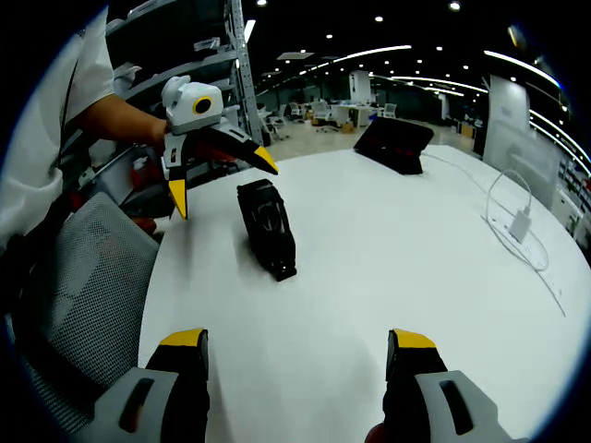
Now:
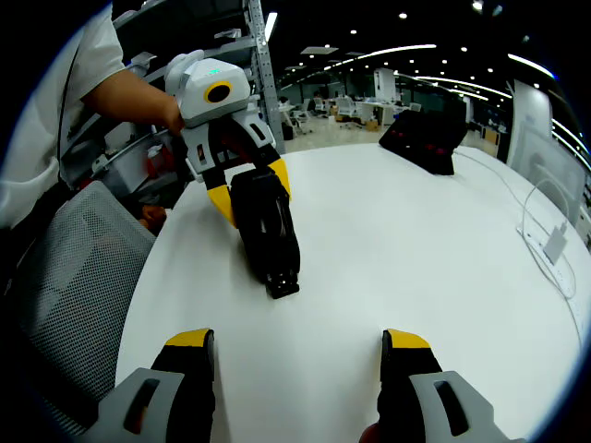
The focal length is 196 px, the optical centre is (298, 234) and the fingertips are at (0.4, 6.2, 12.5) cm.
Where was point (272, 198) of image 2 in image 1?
[273, 202]
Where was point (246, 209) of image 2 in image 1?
[253, 212]
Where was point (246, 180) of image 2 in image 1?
[250, 190]
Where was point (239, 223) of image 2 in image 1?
[247, 223]
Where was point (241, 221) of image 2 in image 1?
[248, 222]
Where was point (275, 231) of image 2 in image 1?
[276, 229]
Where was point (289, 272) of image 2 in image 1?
[288, 259]
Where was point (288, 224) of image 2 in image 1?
[285, 223]
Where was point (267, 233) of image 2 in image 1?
[272, 230]
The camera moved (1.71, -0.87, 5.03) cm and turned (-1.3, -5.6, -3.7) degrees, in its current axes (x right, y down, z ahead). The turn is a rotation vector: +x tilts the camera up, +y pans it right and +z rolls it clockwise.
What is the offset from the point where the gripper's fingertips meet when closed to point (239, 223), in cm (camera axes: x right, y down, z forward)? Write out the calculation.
Match in image 1: (247, 223)
Lens distortion: small
Without the rotation = (247, 223) rotated by (1.3, 5.6, 3.7) degrees = (268, 216)
Disparity in x = 268 − 239 = 29 px
Pixels from centre = 268 − 298 = -30 px
Depth = (focal length × move right − pixels from centre × move ahead) ÷ disparity = (196 × 1.71 − (-30) × 5.03) ÷ 29 = (335.16 − (-150.9)) ÷ 29 = 486.06 ÷ 29 = 16.8 cm
Right of the camera ≈ -5.2 cm
Down from the camera ≈ -1.0 cm
From the fingertips = (right, down, depth) − fingertips = (-5.2, -1.0, 16.8) − (0.4, 6.2, 12.5) = (-5.6, -7.2, 4.3) cm
Would closing now pinch that exact spot? no
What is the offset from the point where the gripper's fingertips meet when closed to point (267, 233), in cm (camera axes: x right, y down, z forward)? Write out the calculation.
Match in image 1: (272, 230)
Lens distortion: small
Without the rotation = (272, 230) rotated by (1.3, 5.6, 3.7) degrees = (292, 225)
Disparity in x = 292 − 267 = 25 px
Pixels from centre = 292 − 298 = -6 px
Depth = (focal length × move right − pixels from centre × move ahead) ÷ disparity = (196 × 1.71 − (-6) × 5.03) ÷ 25 = (335.16 − (-30.18)) ÷ 25 = 365.34 ÷ 25 = 14.6 cm
Right of the camera = (x − centre x) × depth ÷ focal length = (267 − 298) × 14.6 ÷ 196 = -2.3 cm
Down from the camera = (y − centre y) × depth ÷ focal length = (233 − 234) × 14.6 ÷ 196 = -0.1 cm
From the fingertips = (right, down, depth) − fingertips = (-2.3, -0.1, 14.6) − (0.4, 6.2, 12.5) = (-2.7, -6.3, 2.1) cm
Would closing now pinch that exact spot? no
